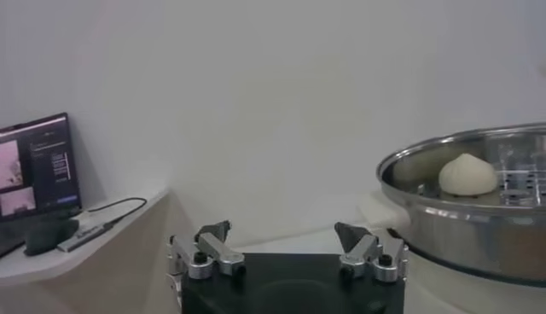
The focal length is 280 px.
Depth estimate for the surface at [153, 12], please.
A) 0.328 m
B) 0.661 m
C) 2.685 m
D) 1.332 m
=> B
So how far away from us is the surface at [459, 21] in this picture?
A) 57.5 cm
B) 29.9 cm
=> A
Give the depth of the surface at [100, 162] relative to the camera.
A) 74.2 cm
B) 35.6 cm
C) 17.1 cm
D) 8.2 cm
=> A
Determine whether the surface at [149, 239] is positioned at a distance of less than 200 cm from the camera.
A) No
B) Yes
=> B
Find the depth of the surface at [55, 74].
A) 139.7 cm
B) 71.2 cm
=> B
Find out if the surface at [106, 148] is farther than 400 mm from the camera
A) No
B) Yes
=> B
